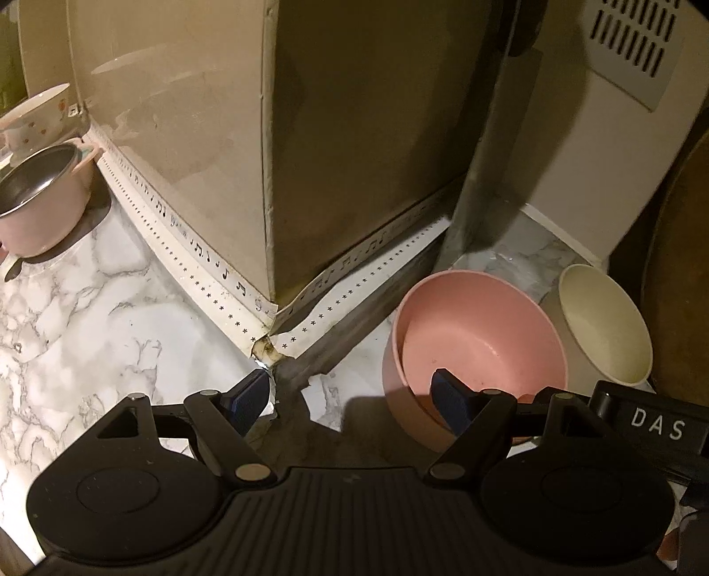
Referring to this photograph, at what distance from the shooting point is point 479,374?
21.4 centimetres

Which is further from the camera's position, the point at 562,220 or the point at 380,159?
the point at 562,220

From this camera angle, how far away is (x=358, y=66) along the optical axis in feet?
0.286

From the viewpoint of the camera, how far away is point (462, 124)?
0.172m

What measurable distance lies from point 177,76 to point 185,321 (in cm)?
16.3

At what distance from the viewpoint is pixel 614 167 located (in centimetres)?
18.9

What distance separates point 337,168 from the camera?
117 millimetres

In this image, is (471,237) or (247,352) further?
(471,237)

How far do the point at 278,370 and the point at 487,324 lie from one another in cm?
14.3

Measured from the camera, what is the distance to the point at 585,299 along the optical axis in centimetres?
24.5

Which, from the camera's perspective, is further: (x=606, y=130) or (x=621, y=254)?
(x=621, y=254)

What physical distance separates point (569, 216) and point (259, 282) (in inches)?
10.38

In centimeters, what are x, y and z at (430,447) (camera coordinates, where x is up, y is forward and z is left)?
(-8.7, 17.5, -4.6)

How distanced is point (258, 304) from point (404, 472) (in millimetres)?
112

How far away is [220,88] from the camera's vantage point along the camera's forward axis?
83mm

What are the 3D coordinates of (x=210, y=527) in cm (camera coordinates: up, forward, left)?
(-3.8, 4.2, 2.4)

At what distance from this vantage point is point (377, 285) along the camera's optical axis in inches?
7.30

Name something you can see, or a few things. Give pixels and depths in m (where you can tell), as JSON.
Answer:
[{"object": "cream bowl", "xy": [607, 324], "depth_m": 0.237}, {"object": "beige wall block", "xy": [177, 133], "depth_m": 0.119}, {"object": "flowered bowl", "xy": [35, 120]}, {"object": "pink steel-lined pot", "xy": [40, 200]}, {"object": "pink bowl", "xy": [478, 337], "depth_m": 0.222}]
